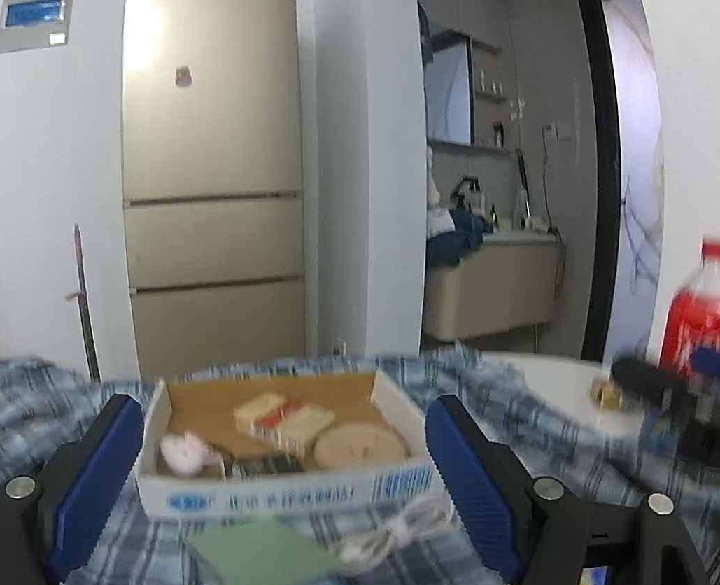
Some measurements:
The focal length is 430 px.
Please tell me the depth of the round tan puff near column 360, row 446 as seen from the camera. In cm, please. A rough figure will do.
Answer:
37 cm, roughly.
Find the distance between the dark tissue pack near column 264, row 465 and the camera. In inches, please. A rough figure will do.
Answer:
I'd estimate 12 in.
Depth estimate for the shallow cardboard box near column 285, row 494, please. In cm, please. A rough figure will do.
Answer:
It's about 28 cm away.
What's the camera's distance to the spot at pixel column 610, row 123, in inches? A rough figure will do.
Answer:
The spot at pixel column 610, row 123 sits about 68 in away.
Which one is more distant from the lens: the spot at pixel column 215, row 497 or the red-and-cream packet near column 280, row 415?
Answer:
The red-and-cream packet near column 280, row 415 is the farther one.
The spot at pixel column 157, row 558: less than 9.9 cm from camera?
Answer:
no
